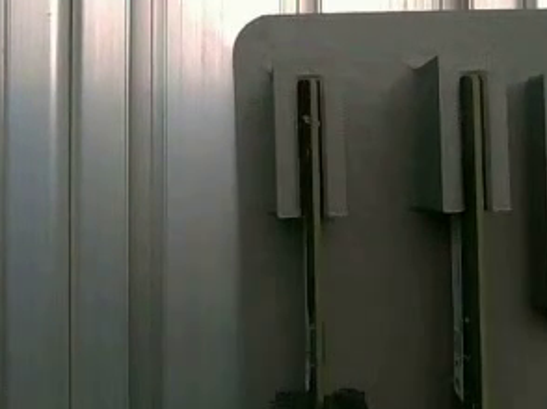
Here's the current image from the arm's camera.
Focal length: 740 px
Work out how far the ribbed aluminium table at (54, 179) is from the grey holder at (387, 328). ~9 centimeters
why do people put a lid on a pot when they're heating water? the lid keeps heat and steam in, so the water boils faster.
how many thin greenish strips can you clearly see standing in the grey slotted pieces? there are two thin greenish strips clearly in view.
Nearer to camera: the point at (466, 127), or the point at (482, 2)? The point at (466, 127)
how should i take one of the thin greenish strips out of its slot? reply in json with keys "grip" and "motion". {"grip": "lightly by the edges", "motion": "slide it straight out without bending it"}
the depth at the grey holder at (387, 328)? ~18 centimeters
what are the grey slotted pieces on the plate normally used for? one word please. holding
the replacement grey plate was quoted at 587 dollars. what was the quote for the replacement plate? 587 dollars
